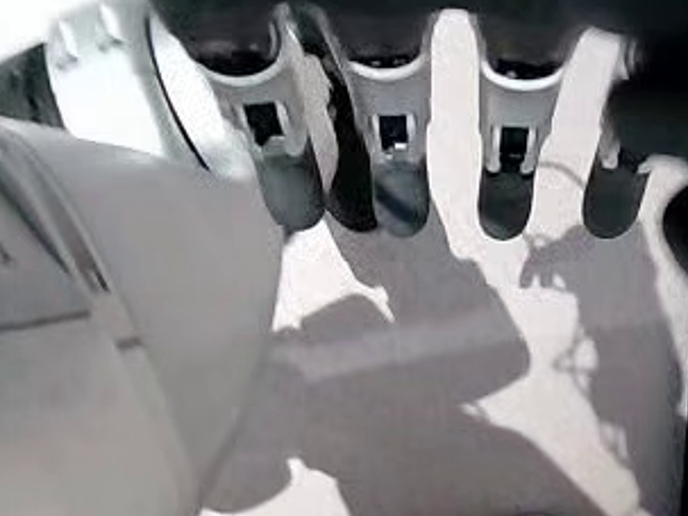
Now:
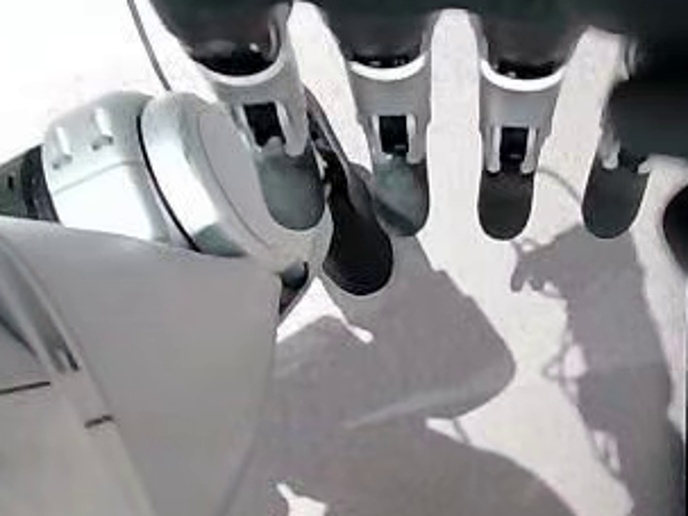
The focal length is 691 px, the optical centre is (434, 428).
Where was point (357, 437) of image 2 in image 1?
[357, 386]
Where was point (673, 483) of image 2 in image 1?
[674, 452]
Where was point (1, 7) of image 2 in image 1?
out of view
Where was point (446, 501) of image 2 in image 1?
[443, 456]
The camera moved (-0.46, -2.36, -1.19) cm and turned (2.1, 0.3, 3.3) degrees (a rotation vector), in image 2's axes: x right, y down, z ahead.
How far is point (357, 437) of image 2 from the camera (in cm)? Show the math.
In image 1: (357, 386)
Lens distortion: small
With the camera's turn undone = (357, 386) rotated by (-2.1, -0.3, -3.3) degrees = (352, 416)
Shift in y = 416 - 437 = -21 px
Pixels from centre = 416 - 428 = -12 px
Depth = (focal length × move down - pixels from centre × move ahead) / shift = (691 × (-2.36) - (-12) × (-1.19)) / (-21) = (-1630.76 - 14.28) / (-21) = -1645.04 / (-21) = 78.3 cm
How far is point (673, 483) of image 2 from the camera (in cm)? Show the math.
In image 1: (674, 452)
Lens distortion: small
With the camera's turn undone = (674, 452) rotated by (-2.1, -0.3, -3.3) degrees = (672, 464)
Shift in y = 464 - 483 = -19 px
Pixels from centre = 464 - 428 = 36 px
Depth = (focal length × move down - pixels from centre × move ahead) / shift = (691 × (-2.36) - 36 × (-1.19)) / (-19) = (-1630.76 - (-42.84)) / (-19) = -1587.92 / (-19) = 83.6 cm
